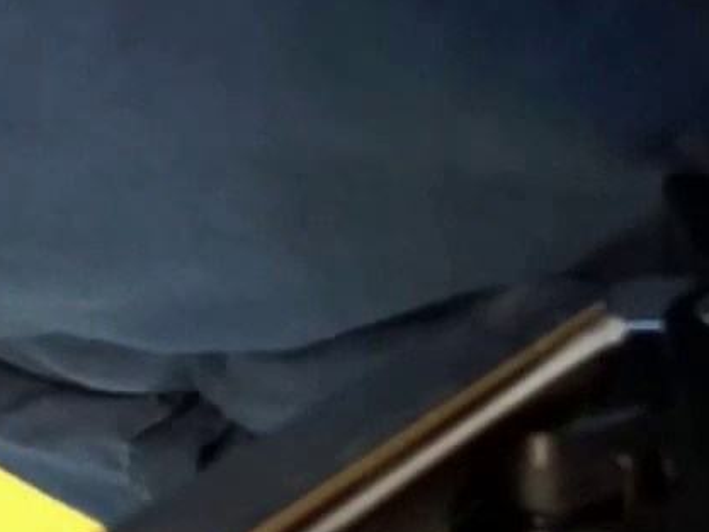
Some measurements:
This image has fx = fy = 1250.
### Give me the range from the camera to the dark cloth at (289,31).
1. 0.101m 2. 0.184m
2

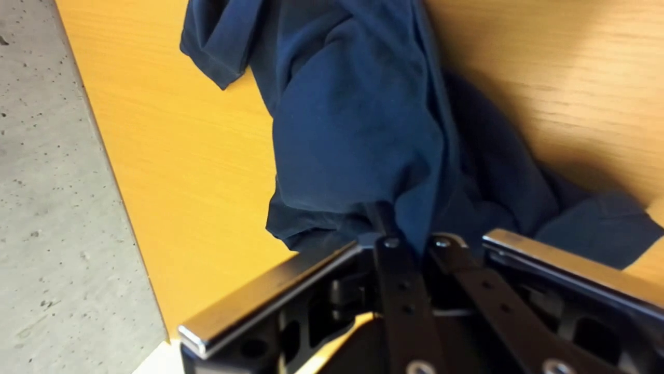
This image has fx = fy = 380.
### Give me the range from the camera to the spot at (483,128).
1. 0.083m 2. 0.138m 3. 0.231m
3

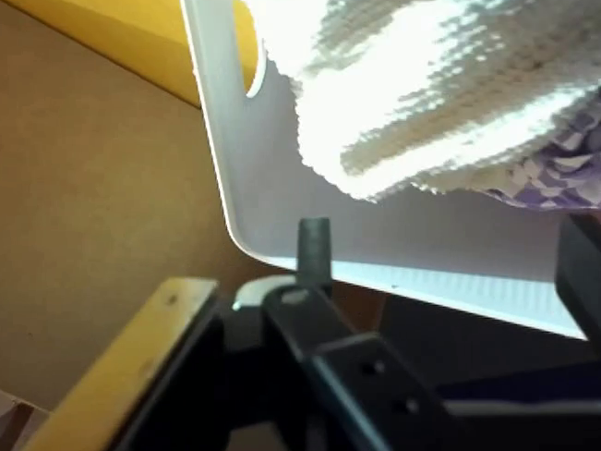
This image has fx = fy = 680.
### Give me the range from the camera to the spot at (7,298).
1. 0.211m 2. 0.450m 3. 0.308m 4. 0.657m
2

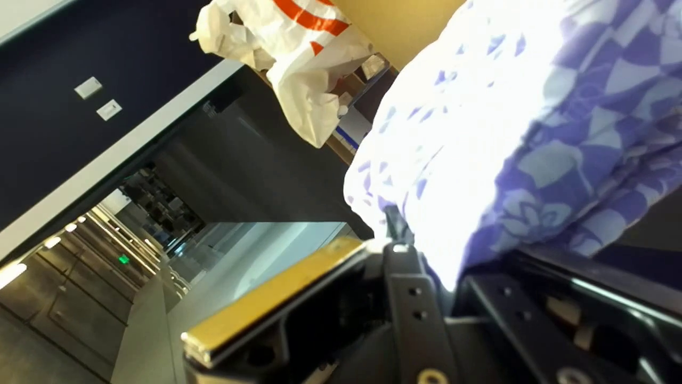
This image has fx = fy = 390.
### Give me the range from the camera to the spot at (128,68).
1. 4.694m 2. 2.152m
2

